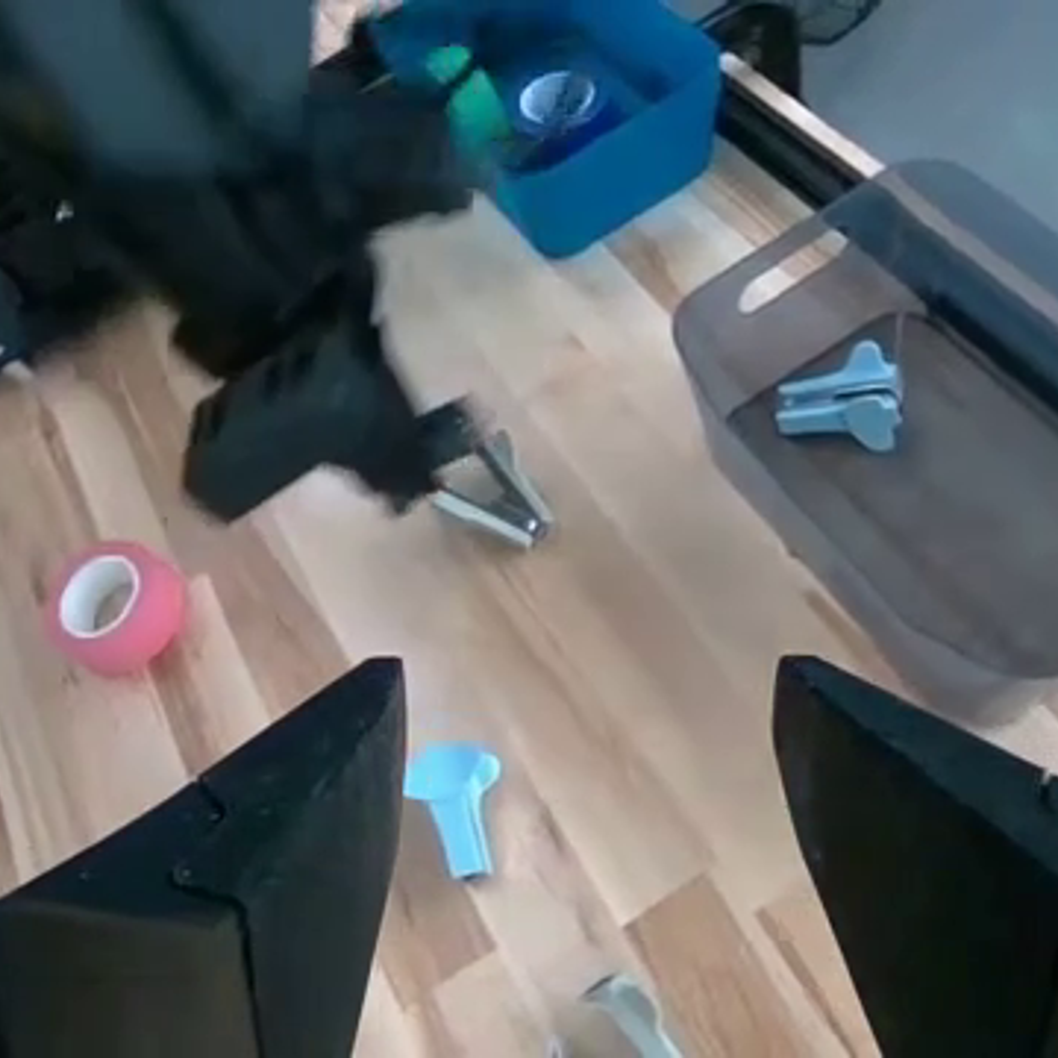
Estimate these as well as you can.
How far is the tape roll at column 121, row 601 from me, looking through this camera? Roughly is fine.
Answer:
The camera is 48 centimetres from the tape roll at column 121, row 601.
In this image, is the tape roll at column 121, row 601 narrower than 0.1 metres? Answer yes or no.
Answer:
yes
